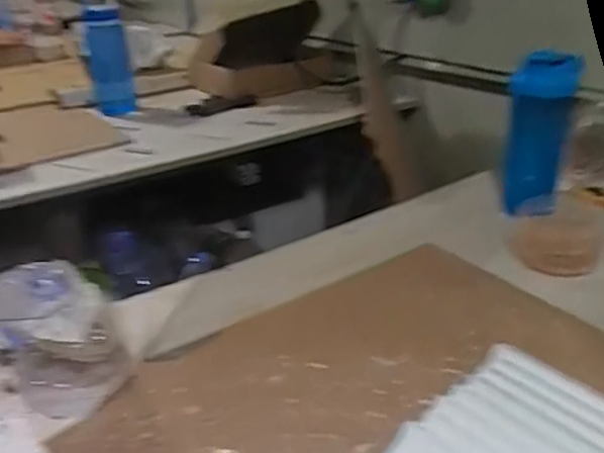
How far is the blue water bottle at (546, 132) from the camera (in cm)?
79.0
